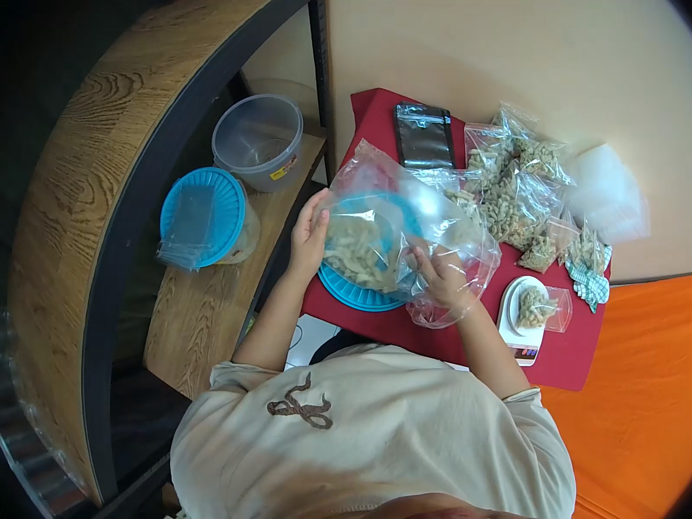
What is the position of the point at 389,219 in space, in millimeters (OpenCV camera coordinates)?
(65, -61, 393)

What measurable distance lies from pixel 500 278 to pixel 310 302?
1.212ft

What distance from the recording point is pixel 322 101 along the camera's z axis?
580 mm

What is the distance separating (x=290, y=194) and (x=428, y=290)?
48.3 centimetres

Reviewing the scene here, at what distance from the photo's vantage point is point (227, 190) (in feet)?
1.620

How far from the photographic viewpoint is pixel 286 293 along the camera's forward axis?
0.382 m

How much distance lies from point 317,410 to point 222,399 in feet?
0.309

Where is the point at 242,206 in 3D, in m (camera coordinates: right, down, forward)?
(-0.205, -0.103, 0.487)

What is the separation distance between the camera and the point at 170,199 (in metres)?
0.483

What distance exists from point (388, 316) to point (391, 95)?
45.4 centimetres

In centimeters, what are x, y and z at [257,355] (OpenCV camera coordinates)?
(-13.4, 14.6, 37.0)

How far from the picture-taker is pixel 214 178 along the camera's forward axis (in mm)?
498

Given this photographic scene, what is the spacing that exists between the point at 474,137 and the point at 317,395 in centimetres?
49.8

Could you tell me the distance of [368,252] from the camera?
43.7 centimetres

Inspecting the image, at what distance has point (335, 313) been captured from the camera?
45.5 cm

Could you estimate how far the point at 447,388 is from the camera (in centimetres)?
24.3

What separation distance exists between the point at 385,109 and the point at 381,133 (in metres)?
0.064

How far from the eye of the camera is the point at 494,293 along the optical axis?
1.488 ft
